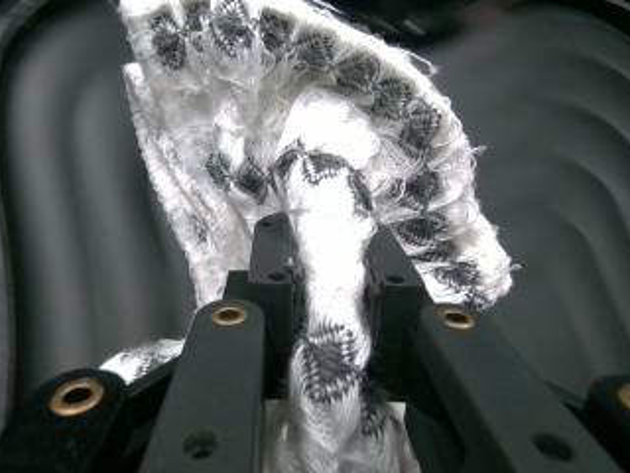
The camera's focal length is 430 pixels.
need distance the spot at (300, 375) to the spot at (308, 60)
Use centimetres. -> About 7.0 cm.
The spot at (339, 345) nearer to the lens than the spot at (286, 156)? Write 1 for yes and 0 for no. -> 1
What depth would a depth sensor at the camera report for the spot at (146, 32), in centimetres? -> About 10.0 cm.
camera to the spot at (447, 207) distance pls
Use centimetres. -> About 11.8 cm.
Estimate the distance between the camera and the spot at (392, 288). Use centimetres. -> About 7.9 cm.
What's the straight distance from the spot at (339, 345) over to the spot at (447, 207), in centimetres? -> About 5.8 cm.
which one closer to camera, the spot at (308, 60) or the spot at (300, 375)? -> The spot at (300, 375).
